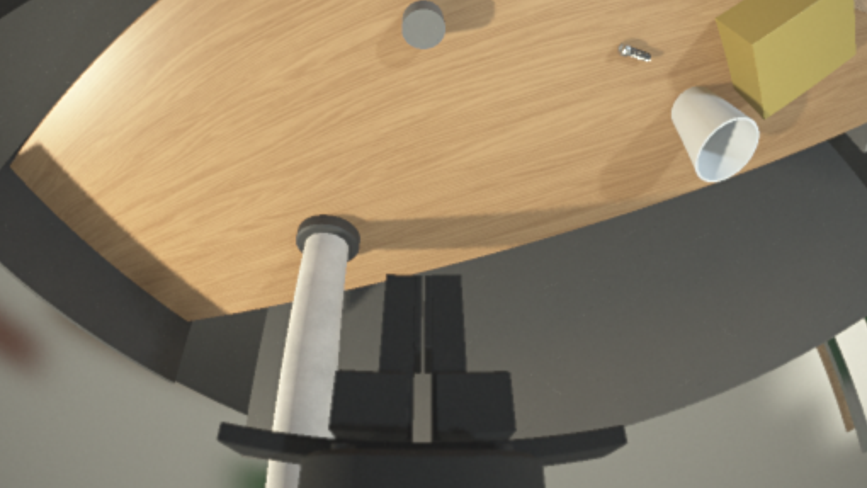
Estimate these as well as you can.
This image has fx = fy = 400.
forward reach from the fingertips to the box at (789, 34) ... 228 mm.
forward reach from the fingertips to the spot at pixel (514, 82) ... 293 mm.
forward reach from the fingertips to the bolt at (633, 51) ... 283 mm.
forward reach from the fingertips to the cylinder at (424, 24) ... 260 mm.
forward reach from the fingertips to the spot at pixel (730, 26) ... 269 mm.
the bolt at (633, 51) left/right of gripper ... Right.
